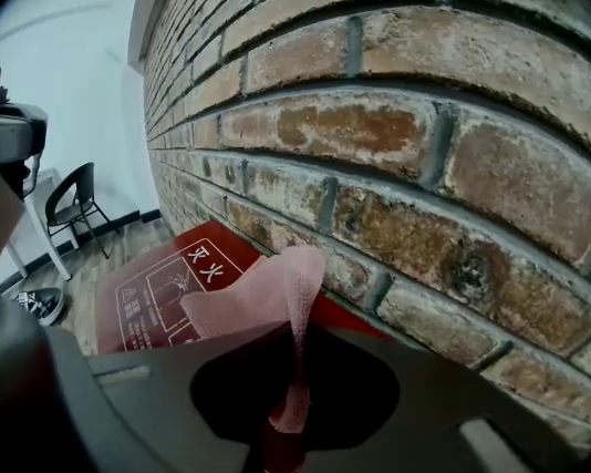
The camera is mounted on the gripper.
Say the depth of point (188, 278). About 0.149 m.
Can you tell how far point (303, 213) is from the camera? About 0.149 m.
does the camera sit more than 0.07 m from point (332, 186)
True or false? True.
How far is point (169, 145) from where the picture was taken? About 0.425 m.
